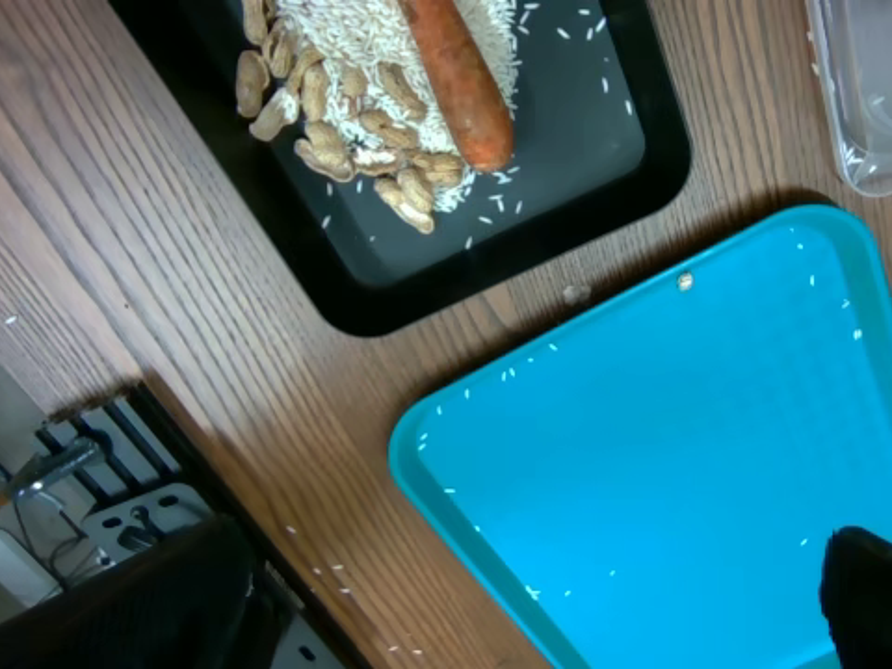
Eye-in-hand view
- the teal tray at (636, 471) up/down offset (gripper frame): Down by 0.178 m.
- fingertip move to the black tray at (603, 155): Right by 0.033 m, up by 0.021 m, forward by 0.238 m.
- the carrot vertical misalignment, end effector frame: Up by 0.049 m.
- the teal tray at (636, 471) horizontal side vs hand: Right.
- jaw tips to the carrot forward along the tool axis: 0.200 m.
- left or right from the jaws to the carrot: Left.
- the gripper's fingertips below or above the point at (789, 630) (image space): Above.
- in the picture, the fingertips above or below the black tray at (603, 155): Below.
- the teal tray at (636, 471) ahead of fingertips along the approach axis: 0.243 m.
